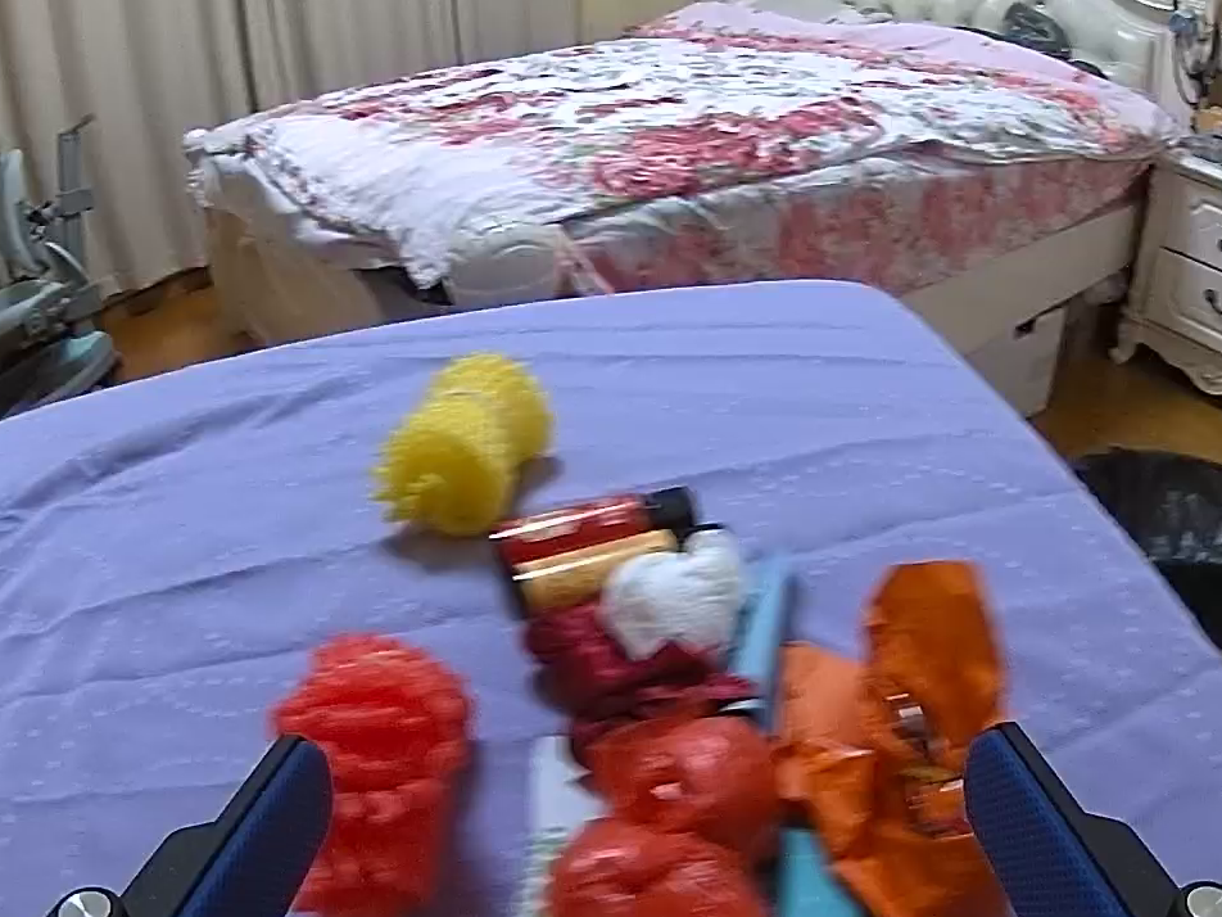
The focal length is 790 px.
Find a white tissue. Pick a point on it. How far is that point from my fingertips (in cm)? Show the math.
Where the fingertips would meet: at (644, 729), depth ≈ 13.1 cm
White tissue: at (660, 596), depth ≈ 20.8 cm
Forward = object depth - fingertip depth = 20.8 - 13.1 = 7.7 cm
Right of the fingertips ≈ 0.4 cm
Down from the fingertips ≈ -1.6 cm
Distance = sqrt(forward^2 + right^2 + down^2) = sqrt(7.7^2 + 0.4^2 + (-1.6)^2) = 7.9 cm
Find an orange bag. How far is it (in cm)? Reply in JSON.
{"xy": [888, 823], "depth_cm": 15.9}
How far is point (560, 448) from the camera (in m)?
0.330
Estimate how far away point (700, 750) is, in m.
0.166
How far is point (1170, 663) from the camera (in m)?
0.214
